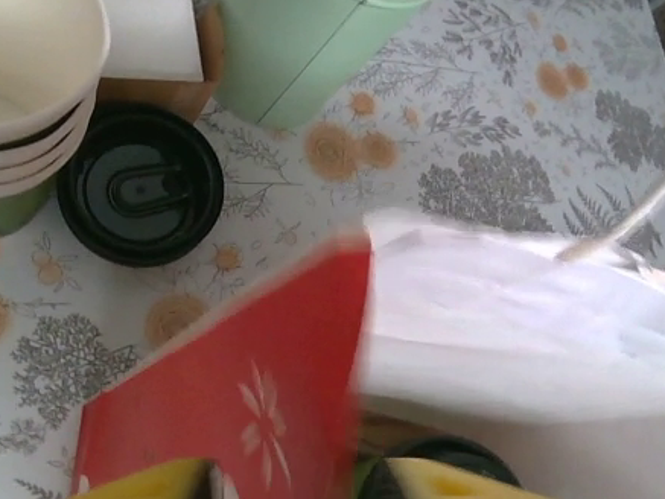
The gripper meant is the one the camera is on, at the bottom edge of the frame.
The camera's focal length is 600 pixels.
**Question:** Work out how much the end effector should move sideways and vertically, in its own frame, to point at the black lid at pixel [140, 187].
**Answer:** 3.5 inches to the left, 1.4 inches down.

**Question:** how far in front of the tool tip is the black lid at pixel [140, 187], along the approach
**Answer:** About 10.1 inches.

